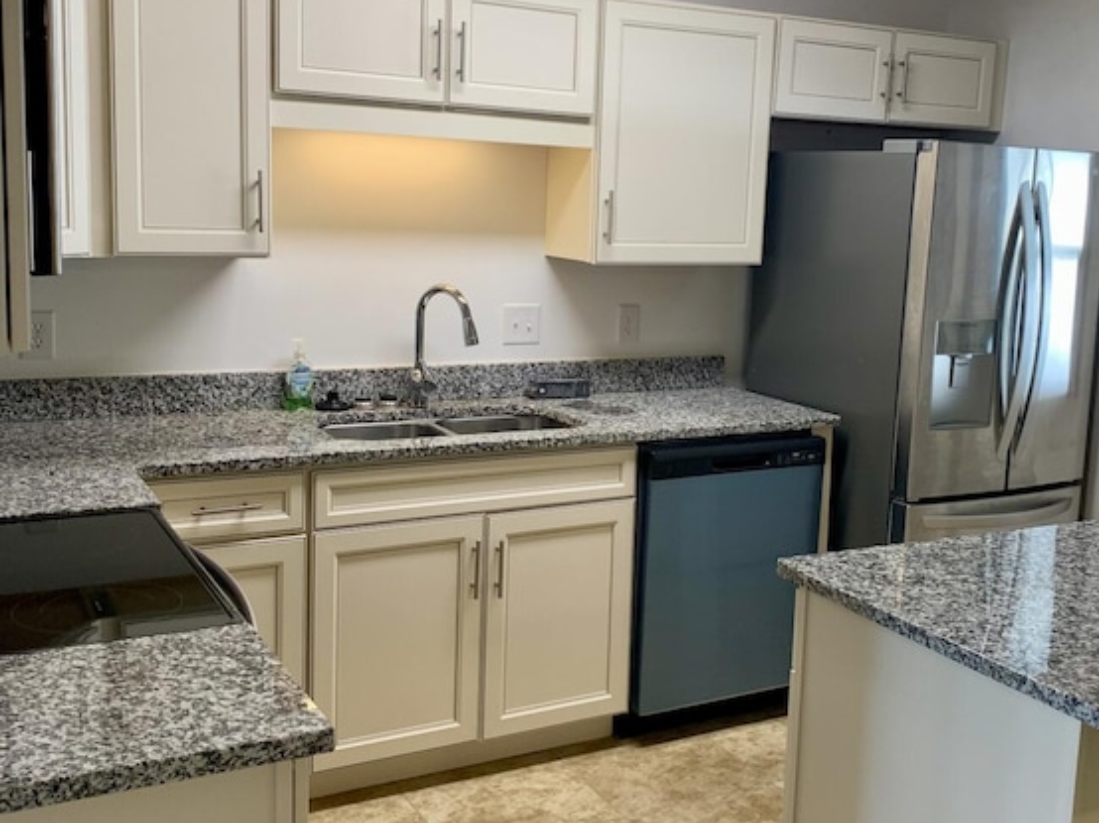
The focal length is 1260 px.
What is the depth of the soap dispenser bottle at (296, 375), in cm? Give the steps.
Endpoints: (300, 340), (297, 409)
Actual size ≈ 18.9 cm
Size in the image = √((300 - 297)² + (409 - 340)²) = 69 px
Depth = focal length · actual size / size in the image = 1260 · 18.9 / 69 = 345.1 cm
